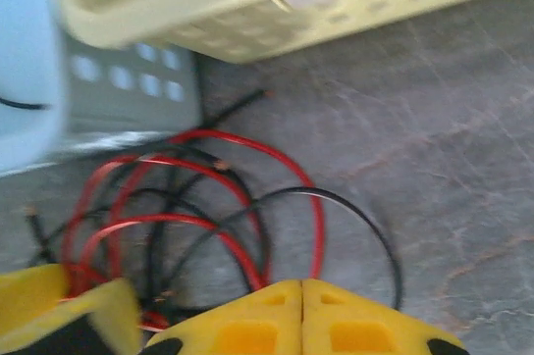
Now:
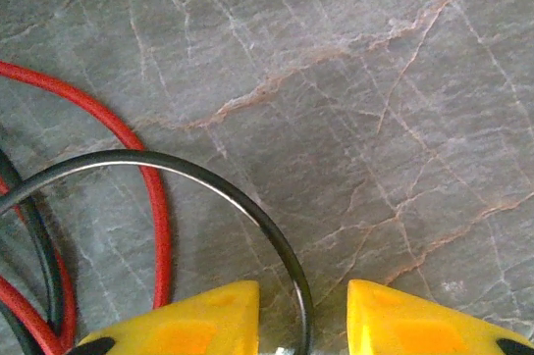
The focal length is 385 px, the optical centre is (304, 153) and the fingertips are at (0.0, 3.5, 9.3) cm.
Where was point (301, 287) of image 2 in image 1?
[394, 273]
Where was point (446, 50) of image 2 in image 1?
[488, 141]
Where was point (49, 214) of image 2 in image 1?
[261, 218]
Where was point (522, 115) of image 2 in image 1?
out of view
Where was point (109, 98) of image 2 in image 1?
[297, 159]
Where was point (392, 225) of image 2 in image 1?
[452, 242]
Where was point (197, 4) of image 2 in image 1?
[345, 112]
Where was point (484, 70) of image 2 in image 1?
[512, 153]
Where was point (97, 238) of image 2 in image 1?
[283, 234]
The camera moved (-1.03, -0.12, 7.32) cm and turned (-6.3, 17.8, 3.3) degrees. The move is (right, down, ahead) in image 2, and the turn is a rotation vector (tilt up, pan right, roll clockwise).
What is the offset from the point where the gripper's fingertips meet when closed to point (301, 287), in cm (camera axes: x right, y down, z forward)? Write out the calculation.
In image 1: (394, 273)
Lens distortion: small
Without the rotation = (394, 273) rotated by (6.3, -17.8, -3.3) degrees = (277, 224)
Disparity in y = 224 − 287 = -63 px
Pixels from centre = 224 − 153 = 71 px
Depth = (focal length × move down − pixels from centre × move ahead) ÷ disparity = (385 × (-0.12) − 71 × 7.32) ÷ (-63) = (-46.2 − 519.72) ÷ (-63) = -565.92 ÷ (-63) = 9.0 cm
Right of the camera = (x − centre x) × depth ÷ focal length = (301 − 304) × 9.0 ÷ 385 = -0.1 cm
Down from the camera = (y − centre y) × depth ÷ focal length = (287 − 153) × 9.0 ÷ 385 = 3.1 cm
Offset = (right, down, depth) − fingertips = (-0.1, 3.1, 9.0) − (0.0, 3.5, 9.3) = (-0.1, -0.4, -0.3) cm
Is that point where the fingertips would close? yes
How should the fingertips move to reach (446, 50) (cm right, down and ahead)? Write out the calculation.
In image 1: (488, 141)
Lens distortion: small
Without the rotation = (488, 141) rotated by (6.3, -17.8, -3.3) degrees = (355, 95)
Disparity in x = 355 − 446 = -91 px
Pixels from centre = 355 − 304 = 51 px
Depth = (focal length × move right − pixels from centre × move ahead) ÷ disparity = (385 × (-1.03) − 51 × 7.32) ÷ (-91) = (-396.55 − 373.32) ÷ (-91) = -769.87 ÷ (-91) = 8.5 cm
Right of the camera = (x − centre x) × depth ÷ focal length = (446 − 304) × 8.5 ÷ 385 = 3.1 cm
Down from the camera = (y − centre y) × depth ÷ focal length = (50 − 153) × 8.5 ÷ 385 = -2.3 cm
Offset = (right, down, depth) − fingertips = (3.1, -2.3, 8.5) − (0.0, 3.5, 9.3) = (3.1, -5.8, -0.8) cm
Is that point where the fingertips would close? no
